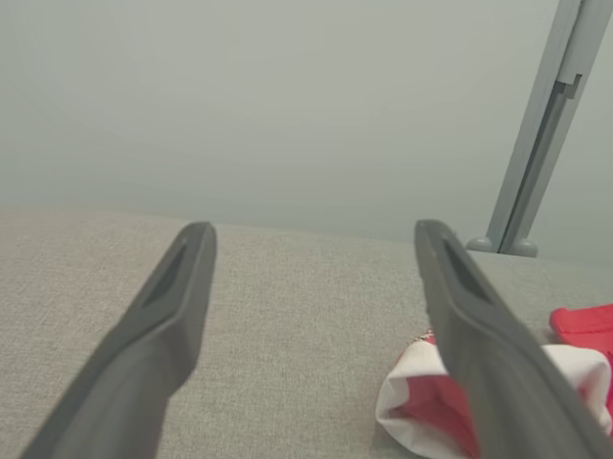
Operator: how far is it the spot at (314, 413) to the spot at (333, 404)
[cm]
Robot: 1.3 cm.
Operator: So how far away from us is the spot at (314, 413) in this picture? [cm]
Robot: 26.6 cm.
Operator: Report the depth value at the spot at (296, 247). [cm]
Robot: 43.9 cm.
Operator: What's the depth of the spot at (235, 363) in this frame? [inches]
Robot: 11.5 in.
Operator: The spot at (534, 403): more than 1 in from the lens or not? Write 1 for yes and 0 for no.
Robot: 1
